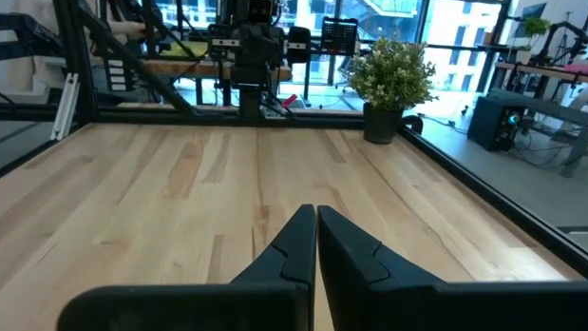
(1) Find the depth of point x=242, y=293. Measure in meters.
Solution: Somewhere near 0.035m.
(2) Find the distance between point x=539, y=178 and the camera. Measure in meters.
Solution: 2.502m from the camera.
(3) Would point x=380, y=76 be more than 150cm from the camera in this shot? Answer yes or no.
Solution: No
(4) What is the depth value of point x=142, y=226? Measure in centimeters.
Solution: 36.9cm, roughly.
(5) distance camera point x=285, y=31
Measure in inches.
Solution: Point x=285, y=31 sits about 23.1in away.
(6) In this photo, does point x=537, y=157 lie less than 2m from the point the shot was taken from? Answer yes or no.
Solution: No
